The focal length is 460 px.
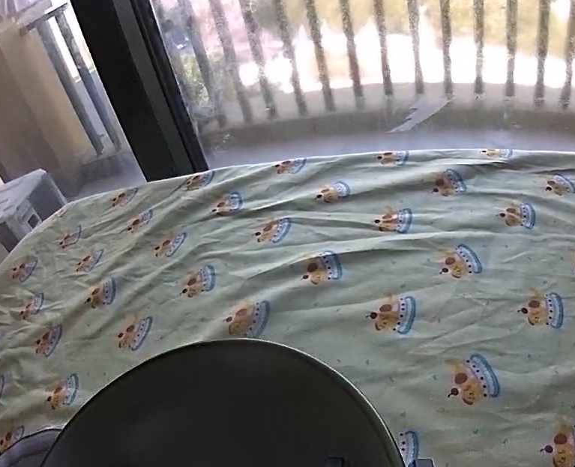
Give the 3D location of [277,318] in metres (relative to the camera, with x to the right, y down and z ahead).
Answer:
(-0.009, 0.067, 0.362)

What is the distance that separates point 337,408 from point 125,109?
67.3 centimetres

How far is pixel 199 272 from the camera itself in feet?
1.417

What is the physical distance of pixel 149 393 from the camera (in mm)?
138

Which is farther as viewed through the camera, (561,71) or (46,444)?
(561,71)

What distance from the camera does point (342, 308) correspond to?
0.353 metres

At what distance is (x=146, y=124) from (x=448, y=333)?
1.863 feet

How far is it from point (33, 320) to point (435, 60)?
2.008ft

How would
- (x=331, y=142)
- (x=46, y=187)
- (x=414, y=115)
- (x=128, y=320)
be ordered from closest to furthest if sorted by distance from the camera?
(x=128, y=320), (x=414, y=115), (x=331, y=142), (x=46, y=187)

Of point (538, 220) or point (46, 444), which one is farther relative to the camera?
point (538, 220)

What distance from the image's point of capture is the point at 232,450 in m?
0.133

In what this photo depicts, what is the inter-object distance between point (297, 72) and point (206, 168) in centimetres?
24.3

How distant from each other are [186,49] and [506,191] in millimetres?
521

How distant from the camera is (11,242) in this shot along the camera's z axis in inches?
56.24

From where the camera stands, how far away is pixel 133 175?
7.498 feet

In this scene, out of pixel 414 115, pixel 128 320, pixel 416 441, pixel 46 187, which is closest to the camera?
pixel 416 441

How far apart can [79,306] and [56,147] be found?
2.340m

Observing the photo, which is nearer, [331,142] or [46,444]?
[46,444]

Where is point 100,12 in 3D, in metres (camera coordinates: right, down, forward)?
(-0.273, -0.329, 0.571)

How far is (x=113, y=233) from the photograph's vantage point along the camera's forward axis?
0.536 meters

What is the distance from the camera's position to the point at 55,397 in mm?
362

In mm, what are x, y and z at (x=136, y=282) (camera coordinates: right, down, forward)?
(-153, 43, 448)

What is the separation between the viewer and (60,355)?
404mm
